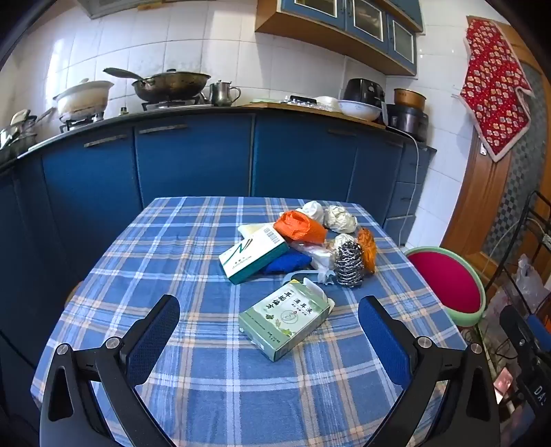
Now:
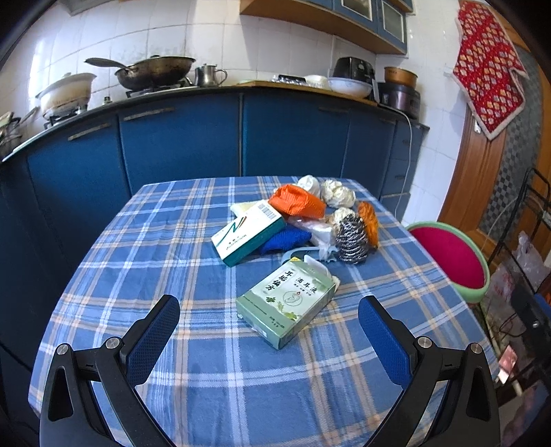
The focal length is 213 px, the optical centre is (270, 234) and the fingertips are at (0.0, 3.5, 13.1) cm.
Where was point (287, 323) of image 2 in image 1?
[283, 338]
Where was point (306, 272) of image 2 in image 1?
[304, 294]
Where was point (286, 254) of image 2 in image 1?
[287, 276]
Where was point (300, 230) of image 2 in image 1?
[302, 254]
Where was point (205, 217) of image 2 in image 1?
[213, 235]
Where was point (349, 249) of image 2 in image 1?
[346, 273]
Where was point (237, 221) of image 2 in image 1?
[244, 243]
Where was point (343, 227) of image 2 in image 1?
[341, 253]
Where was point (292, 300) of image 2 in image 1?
[289, 319]
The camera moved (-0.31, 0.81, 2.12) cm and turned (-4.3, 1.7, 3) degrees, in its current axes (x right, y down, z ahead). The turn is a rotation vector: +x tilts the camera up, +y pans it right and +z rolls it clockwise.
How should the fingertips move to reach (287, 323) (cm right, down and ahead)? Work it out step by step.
Match in image 1: (283, 338)
Lens distortion: small
Without the rotation = (283, 338) rotated by (4.3, -1.7, -3) degrees = (281, 318)
Shift in x = 281 - 287 = -6 px, too small to triangulate
Depth by eye ≈ 15.7 cm
Right of the camera ≈ 1.3 cm
Down from the camera ≈ 7.0 cm
From the fingertips = (right, down, depth) - fingertips = (1.3, 7.0, 15.7) - (0.0, 3.5, 13.1) = (1.3, 3.5, 2.6) cm
Between the fingers? no
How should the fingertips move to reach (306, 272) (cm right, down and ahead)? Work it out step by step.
Match in image 1: (304, 294)
Lens distortion: small
Without the rotation = (304, 294) rotated by (4.3, -1.7, -3) degrees = (300, 275)
Shift in x = 300 - 306 = -6 px, too small to triangulate
Depth by eye ≈ 20.1 cm
Right of the camera = (x - centre x) * depth / focal length = (306 - 270) * 20.1 / 213 = 3.4 cm
Down from the camera = (y - centre y) * depth / focal length = (272 - 234) * 20.1 / 213 = 3.6 cm
From the fingertips = (right, down, depth) - fingertips = (3.4, 3.6, 20.1) - (0.0, 3.5, 13.1) = (3.4, 0.1, 7.0) cm
Between the fingers? no
